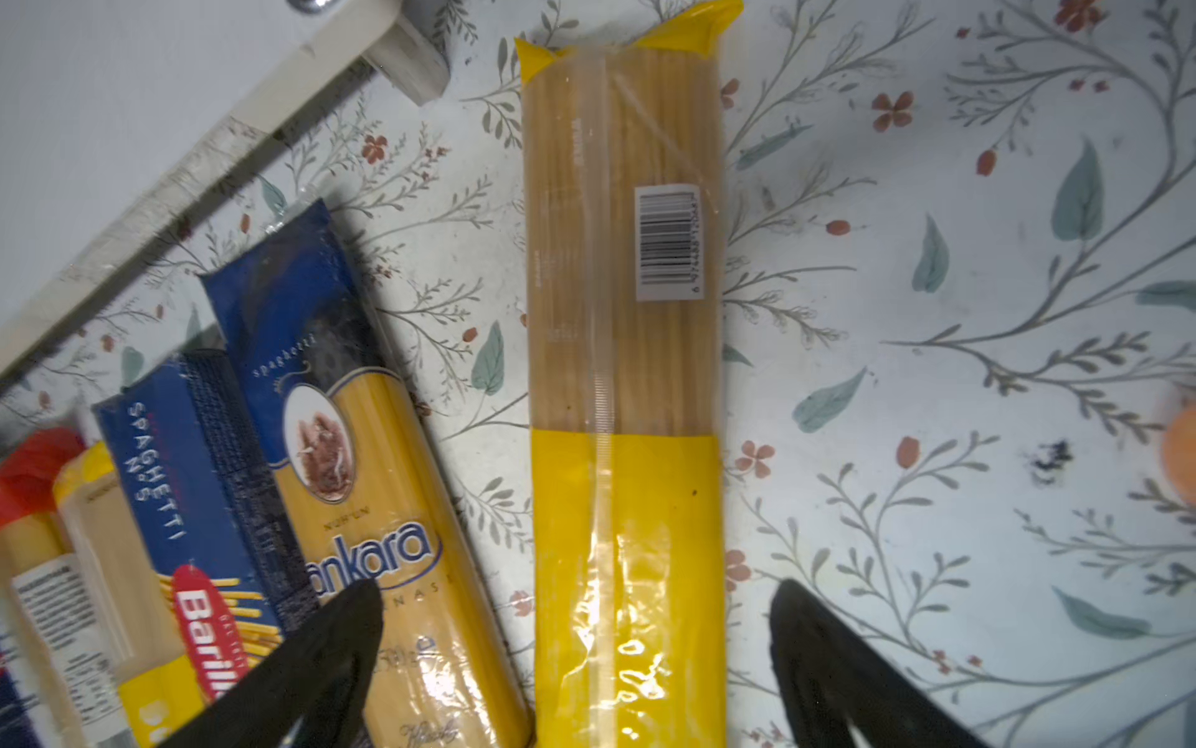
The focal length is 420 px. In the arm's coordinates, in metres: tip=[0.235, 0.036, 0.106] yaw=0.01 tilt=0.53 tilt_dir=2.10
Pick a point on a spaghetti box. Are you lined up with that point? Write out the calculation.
Spaghetti box: at (201, 492)
Spot straight below the gripper: (619, 506)
Gap right in the image ≈ -0.207 m
Gap up in the image ≈ -0.010 m (as if seen from straight overhead; perspective puts the point's pixel above the landing spot)
Image right, in the arm's axes = (cos(yaw), sin(yaw)) = (cos(0.01), sin(0.01)) = (1.000, 0.010)
Image up, in the arm's axes = (-sin(yaw), cos(yaw)) = (-0.010, 1.000)
Move = gap right × image right + gap up × image up = -0.207 × (1.000, 0.010) + (-0.010) × (-0.010, 1.000) = (-0.207, -0.012) m
Target = tip + move = (0.235, 0.036) + (-0.207, -0.012) = (0.028, 0.024) m
Length of the move = √((-0.207)² + (-0.012)²) = 0.207 m
Lined up (within 0.02 m)? 0.207 ≥ 0.02, so no
